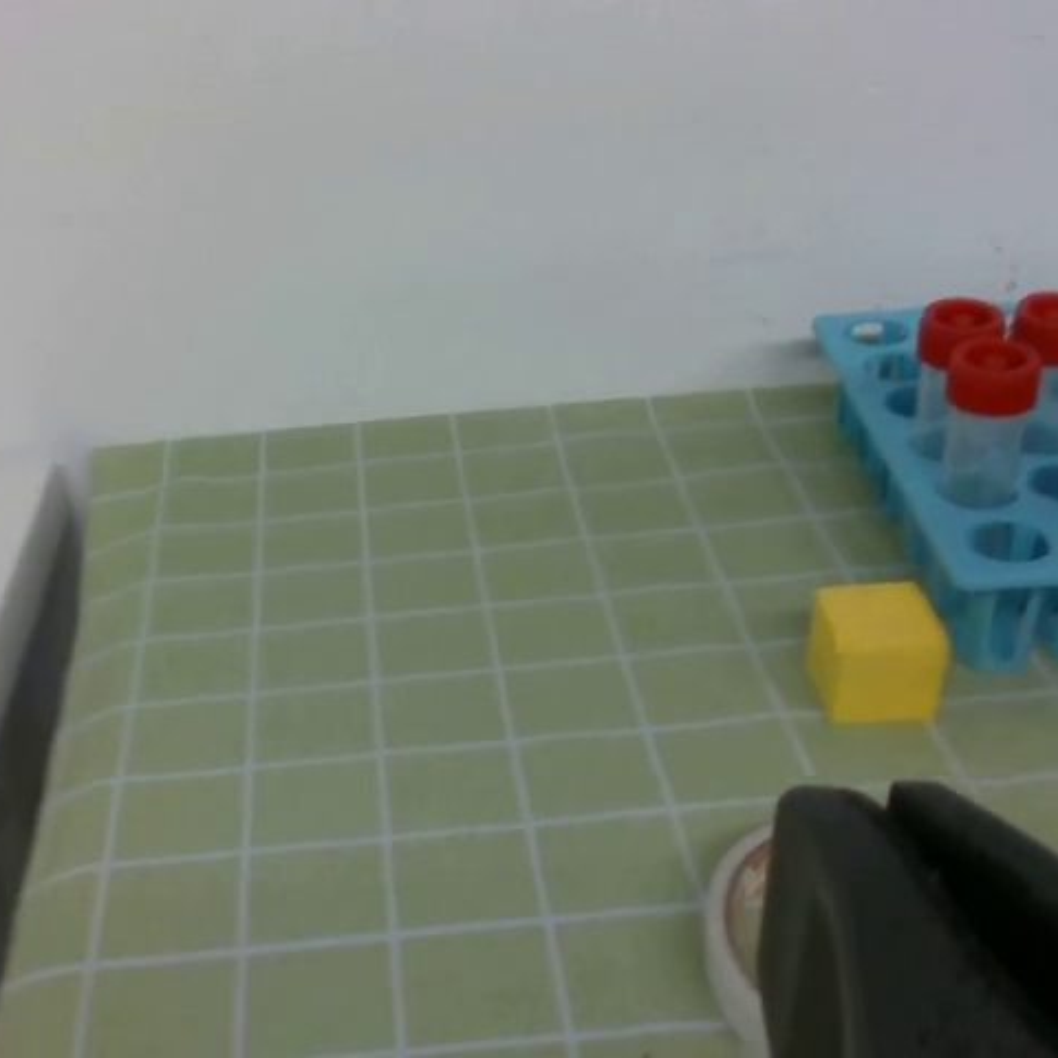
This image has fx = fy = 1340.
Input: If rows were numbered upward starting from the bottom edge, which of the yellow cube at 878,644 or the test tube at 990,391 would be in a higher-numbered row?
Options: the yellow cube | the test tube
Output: the test tube
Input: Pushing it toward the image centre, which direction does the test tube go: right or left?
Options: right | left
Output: left
